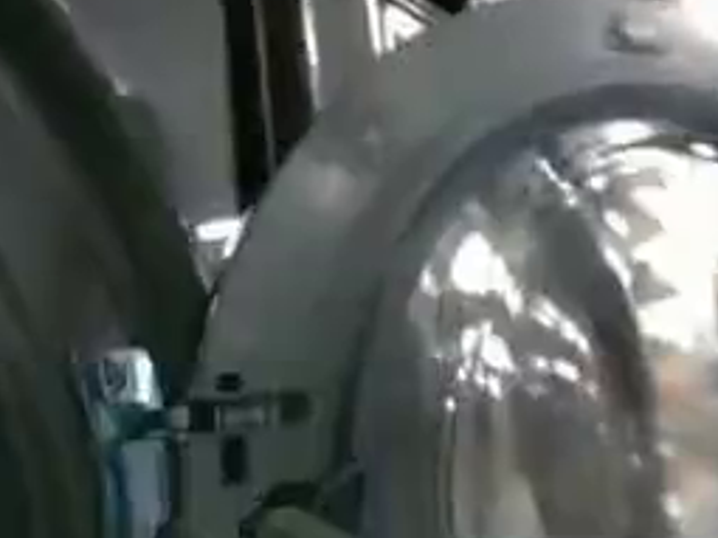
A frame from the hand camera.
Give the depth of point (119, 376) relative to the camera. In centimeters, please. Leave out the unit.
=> 41.9
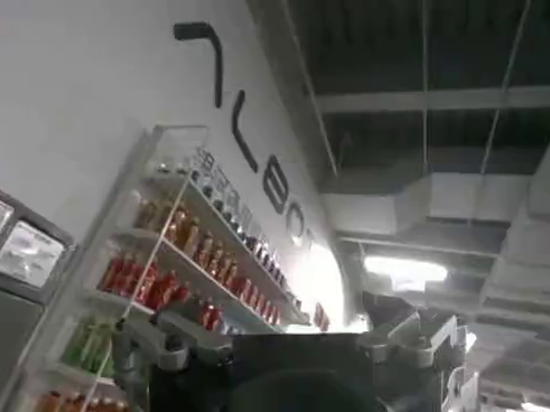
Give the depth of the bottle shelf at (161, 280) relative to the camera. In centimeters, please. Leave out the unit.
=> 189.6
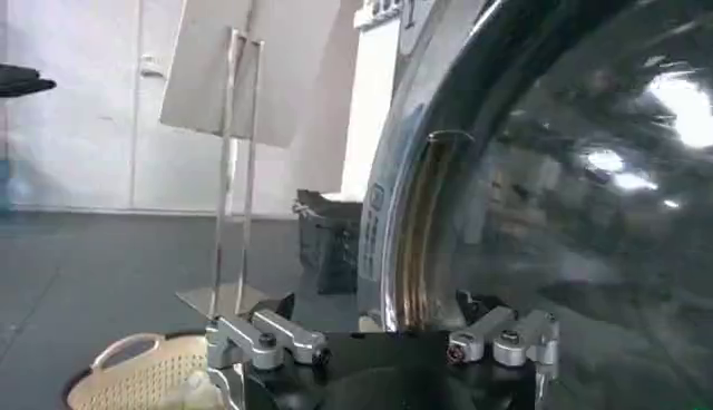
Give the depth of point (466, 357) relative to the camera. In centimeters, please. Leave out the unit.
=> 13.1
